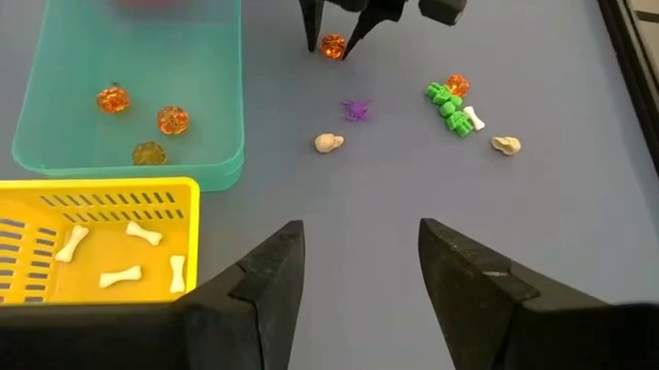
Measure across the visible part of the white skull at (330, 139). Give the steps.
True span ≈ 2.3 cm
Edges: (315, 147), (339, 135)
Span in pixels = √((339 - 315)² + (147 - 135)²) = 27 px
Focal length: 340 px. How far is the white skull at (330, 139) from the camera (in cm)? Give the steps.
Distance = focal length × true span / span in pixels = 340 × 2.3 / 27 = 29.0 cm
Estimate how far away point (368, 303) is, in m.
0.24
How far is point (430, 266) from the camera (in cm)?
9.5
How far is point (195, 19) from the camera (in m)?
0.32
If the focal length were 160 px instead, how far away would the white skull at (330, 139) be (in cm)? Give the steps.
Distance = focal length × true span / span in pixels = 160 × 2.3 / 27 = 13.6 cm
